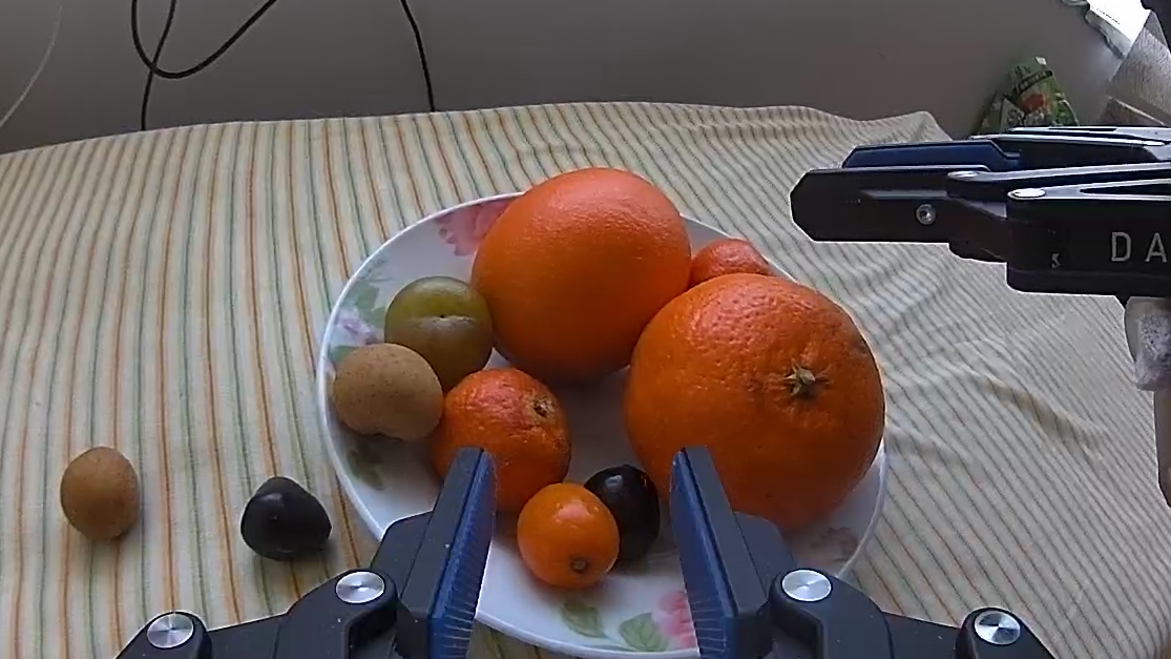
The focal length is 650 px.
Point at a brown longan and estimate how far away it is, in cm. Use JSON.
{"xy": [387, 390], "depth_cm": 15.1}
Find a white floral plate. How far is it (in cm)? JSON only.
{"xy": [397, 495], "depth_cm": 15.2}
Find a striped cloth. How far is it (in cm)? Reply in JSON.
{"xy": [71, 285], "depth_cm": 20.2}
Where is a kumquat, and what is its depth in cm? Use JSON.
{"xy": [567, 534], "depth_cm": 14.2}
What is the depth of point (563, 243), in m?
0.185
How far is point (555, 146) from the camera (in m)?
0.336
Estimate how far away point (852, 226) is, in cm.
15.3
